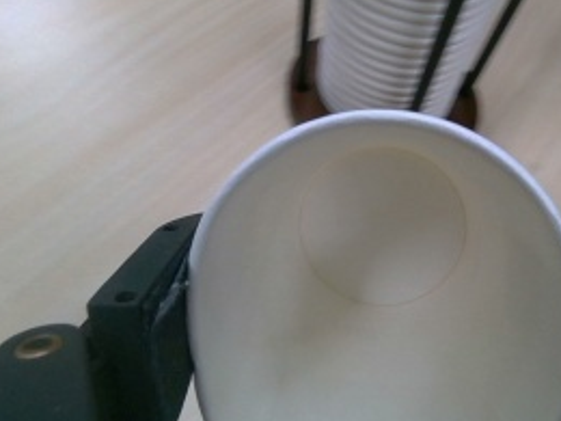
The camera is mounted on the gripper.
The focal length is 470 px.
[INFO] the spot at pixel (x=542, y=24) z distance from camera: 30.9 centimeters
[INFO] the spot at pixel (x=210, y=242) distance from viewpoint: 8.3 centimeters
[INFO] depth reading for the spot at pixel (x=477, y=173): 8.3 centimeters
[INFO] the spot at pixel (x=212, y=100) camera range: 25.8 centimeters
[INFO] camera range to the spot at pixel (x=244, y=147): 24.3 centimeters
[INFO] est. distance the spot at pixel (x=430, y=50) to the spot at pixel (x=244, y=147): 10.6 centimeters
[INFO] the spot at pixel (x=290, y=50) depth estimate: 28.2 centimeters
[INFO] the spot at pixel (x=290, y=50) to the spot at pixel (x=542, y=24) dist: 18.0 centimeters
